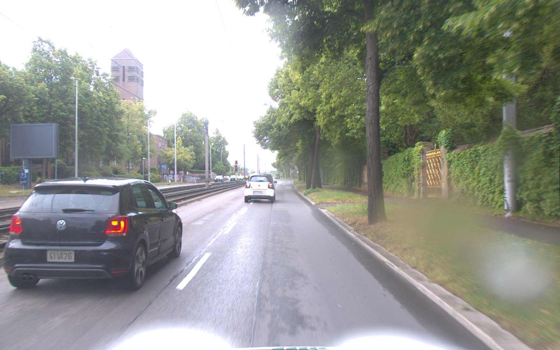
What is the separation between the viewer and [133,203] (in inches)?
210

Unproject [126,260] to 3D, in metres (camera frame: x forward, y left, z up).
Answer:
(5.64, 1.90, -1.01)

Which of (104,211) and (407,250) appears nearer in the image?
(104,211)

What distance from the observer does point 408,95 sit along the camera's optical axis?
1433cm

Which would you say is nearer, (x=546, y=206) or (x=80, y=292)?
(x=80, y=292)

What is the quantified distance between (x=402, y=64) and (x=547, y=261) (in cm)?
631

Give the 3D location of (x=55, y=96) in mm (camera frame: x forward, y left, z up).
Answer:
(49040, 23808, 7535)

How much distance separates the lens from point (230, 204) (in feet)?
78.2

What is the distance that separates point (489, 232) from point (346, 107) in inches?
841

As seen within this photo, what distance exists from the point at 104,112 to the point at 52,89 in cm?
1036

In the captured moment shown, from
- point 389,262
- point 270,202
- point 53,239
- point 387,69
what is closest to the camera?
point 53,239

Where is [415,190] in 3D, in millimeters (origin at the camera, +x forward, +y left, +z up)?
(25757, -7176, -958)

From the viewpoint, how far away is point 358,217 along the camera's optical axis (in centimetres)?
1407

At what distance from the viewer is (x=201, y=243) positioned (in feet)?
34.6

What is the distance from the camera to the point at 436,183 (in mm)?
23345

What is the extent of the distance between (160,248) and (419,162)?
2012 centimetres

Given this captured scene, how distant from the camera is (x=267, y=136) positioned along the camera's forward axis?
4458 centimetres

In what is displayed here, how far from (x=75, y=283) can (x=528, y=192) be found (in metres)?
13.2

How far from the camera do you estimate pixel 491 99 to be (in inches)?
561

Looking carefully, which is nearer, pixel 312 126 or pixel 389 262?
pixel 389 262

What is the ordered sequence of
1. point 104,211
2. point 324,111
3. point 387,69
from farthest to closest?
point 324,111
point 387,69
point 104,211

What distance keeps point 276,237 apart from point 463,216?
7194mm

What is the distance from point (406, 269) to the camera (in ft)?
23.9
